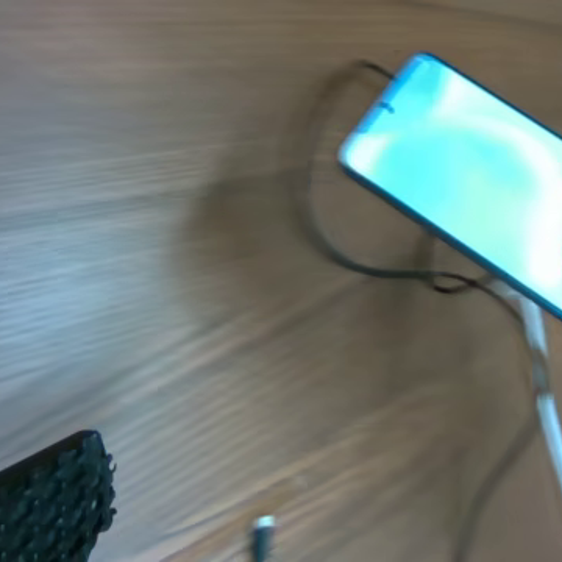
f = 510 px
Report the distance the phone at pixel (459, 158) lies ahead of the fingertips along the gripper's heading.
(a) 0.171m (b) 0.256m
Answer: (a)
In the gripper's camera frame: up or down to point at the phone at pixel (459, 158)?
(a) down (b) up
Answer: (b)
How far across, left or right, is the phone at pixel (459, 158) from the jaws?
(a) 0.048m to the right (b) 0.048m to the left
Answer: (a)
